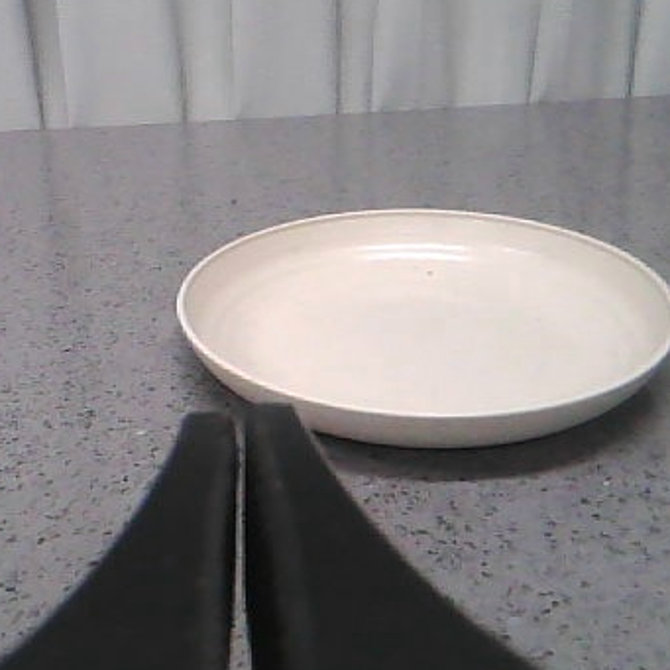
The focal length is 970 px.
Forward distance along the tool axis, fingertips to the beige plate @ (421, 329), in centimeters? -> 26.7 cm.
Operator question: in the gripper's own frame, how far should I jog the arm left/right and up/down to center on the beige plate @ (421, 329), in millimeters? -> Right: 84 mm, down: 119 mm.
